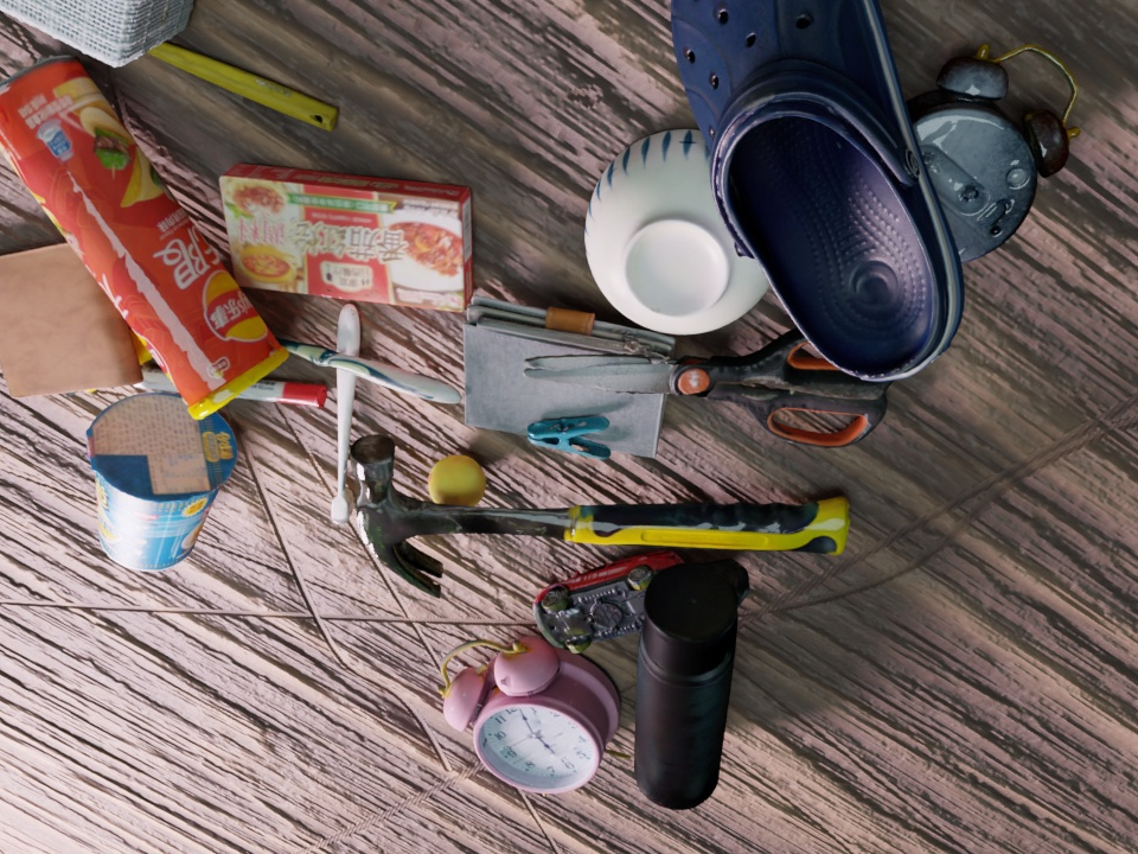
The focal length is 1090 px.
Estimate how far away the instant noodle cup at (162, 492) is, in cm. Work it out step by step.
Edge pixels: (161, 392), (161, 570)
Real size parallel to the image plane ~ 12.8 cm
Size in the image = 570 - 392 = 178 px
Depth = focal length * real size / size in the image = 1090 * 12.8 / 178 = 78.4 cm
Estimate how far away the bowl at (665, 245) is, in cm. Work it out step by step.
Edge pixels: (626, 147), (711, 331)
Real size parallel to the image plane ~ 11.4 cm
Size in the image = sqrt((711 - 626)**2 + (331 - 147)**2) = 203 px
Depth = focal length * real size / size in the image = 1090 * 11.4 / 203 = 61.2 cm
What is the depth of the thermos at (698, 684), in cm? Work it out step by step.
Edge pixels: (701, 561), (664, 808)
Real size parallel to the image plane ~ 17.6 cm
Size in the image = sqrt((701 - 664)**2 + (808 - 561)**2) = 250 px
Depth = focal length * real size / size in the image = 1090 * 17.6 / 250 = 76.7 cm
